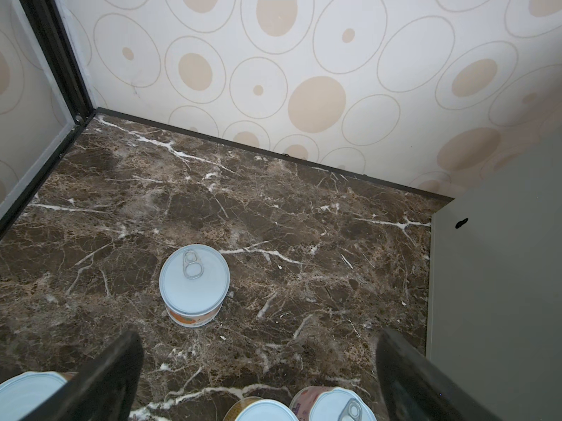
* **excess range of pixel (203, 54) relative to the orange can at (194, 279) (m):** 0.13
* **straight-line distance pixel (254, 405) to the orange can at (194, 279) (m):** 0.12
* **sensor-to-pixel (308, 239) distance (m):** 0.40
